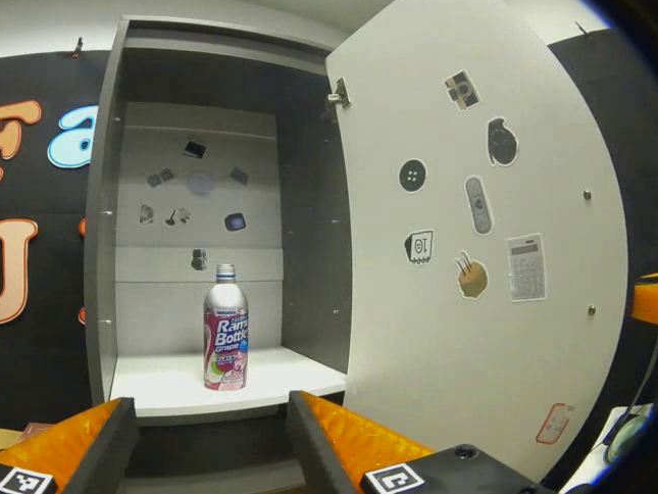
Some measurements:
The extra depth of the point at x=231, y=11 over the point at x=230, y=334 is sixty-one centimetres.
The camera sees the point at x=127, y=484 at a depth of thirty centimetres.
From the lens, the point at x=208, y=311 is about forty-one centimetres away.
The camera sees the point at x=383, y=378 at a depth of thirty-nine centimetres.
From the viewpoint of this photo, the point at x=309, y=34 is one hundred twenty-one centimetres away.
